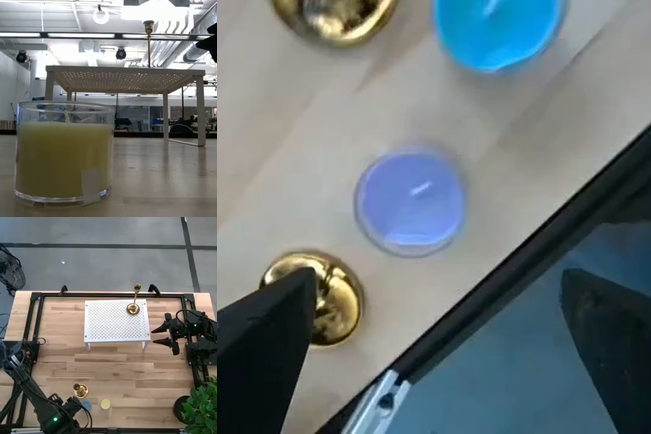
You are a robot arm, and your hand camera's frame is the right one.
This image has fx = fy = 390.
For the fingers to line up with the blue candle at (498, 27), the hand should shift 2.8cm to the right.
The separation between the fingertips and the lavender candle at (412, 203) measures 8.0cm.
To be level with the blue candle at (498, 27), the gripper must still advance 7.5cm.
